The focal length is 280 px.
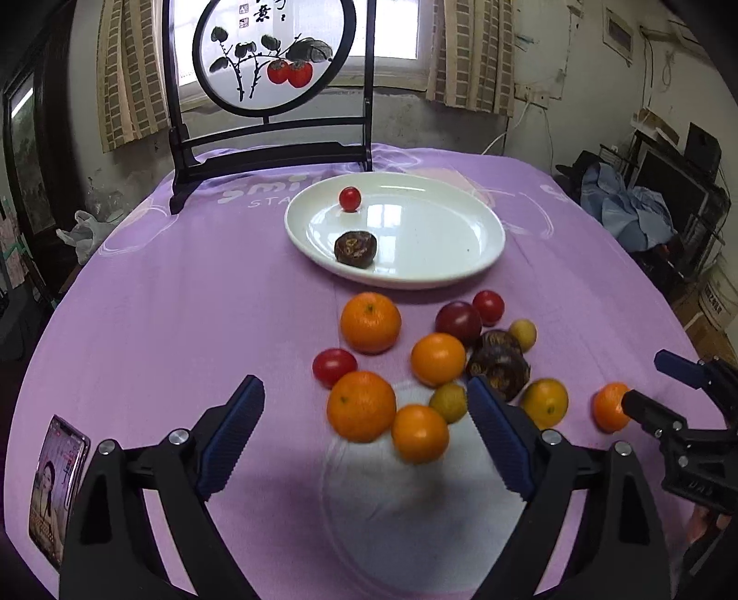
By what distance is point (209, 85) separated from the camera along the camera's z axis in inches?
13.21

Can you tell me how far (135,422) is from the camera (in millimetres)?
157

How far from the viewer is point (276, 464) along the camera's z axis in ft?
0.509

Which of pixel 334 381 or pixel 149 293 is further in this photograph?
pixel 149 293

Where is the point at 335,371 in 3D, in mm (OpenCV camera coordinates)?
(-19, 45, 184)

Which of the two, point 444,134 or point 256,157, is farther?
point 444,134

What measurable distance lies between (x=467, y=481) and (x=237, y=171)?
1.782 ft

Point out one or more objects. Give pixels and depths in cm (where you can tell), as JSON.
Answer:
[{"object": "lone orange", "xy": [611, 406]}, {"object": "small red tomato", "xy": [349, 199], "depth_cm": 34.4}, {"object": "dark brown fruit", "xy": [354, 248], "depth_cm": 26.6}, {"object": "round painted screen", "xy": [272, 60]}, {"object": "phone", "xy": [57, 484]}, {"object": "white plate", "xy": [479, 259]}]

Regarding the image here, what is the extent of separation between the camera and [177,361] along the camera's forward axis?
0.201 meters

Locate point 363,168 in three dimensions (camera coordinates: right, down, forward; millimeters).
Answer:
(-3, -243, 467)

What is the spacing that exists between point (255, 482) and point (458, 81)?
101.8 cm

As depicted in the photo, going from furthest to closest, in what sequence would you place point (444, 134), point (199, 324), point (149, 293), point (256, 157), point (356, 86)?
point (444, 134) → point (356, 86) → point (256, 157) → point (149, 293) → point (199, 324)

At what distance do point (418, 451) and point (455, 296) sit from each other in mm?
160

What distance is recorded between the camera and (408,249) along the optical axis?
305mm

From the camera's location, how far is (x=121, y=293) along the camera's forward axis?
9.77 inches

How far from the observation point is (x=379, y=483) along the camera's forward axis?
0.150 m

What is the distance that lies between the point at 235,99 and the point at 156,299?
36.4 cm

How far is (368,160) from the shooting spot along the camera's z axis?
0.413 metres
